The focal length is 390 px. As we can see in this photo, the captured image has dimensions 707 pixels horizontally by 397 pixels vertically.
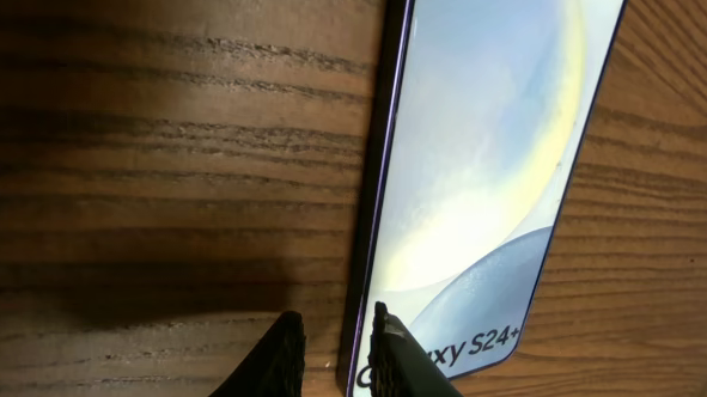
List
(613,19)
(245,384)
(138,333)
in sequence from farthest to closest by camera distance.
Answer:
(613,19)
(138,333)
(245,384)

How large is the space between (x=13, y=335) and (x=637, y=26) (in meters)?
0.194

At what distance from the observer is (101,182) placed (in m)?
0.072

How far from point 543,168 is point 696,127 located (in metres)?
0.115

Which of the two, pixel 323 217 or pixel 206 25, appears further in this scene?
pixel 323 217

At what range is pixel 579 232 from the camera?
0.530 feet

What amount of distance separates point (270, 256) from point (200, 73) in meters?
0.045

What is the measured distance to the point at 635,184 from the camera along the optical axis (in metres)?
0.170

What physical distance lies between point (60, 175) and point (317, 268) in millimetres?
60

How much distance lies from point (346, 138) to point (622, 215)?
0.146 metres

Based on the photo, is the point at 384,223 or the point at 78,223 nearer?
the point at 78,223

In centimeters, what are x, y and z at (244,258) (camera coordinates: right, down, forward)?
(-2.6, 1.4, 9.3)

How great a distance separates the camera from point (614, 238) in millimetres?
177

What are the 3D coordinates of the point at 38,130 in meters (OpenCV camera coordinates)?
(-0.055, -0.012, 0.065)

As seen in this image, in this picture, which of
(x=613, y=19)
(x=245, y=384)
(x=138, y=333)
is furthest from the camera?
(x=613, y=19)

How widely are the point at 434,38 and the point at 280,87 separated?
1.45 inches

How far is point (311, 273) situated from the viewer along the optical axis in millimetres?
103

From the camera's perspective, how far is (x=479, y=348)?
0.456 feet

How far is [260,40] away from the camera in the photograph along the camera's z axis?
7.8 centimetres

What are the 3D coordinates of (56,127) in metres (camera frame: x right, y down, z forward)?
(-0.052, -0.013, 0.066)

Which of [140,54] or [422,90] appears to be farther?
[422,90]

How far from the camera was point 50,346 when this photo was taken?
78 millimetres

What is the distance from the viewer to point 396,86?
8.9cm
